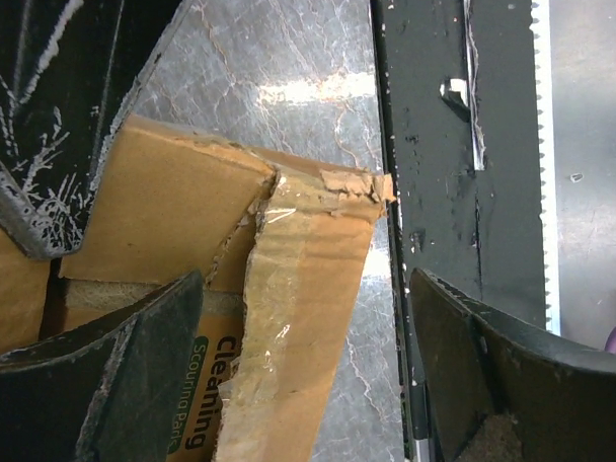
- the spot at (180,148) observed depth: 118mm
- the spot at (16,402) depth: 56mm
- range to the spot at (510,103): 292mm
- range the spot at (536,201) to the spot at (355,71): 171mm
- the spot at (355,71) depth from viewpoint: 279mm
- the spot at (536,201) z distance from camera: 304mm
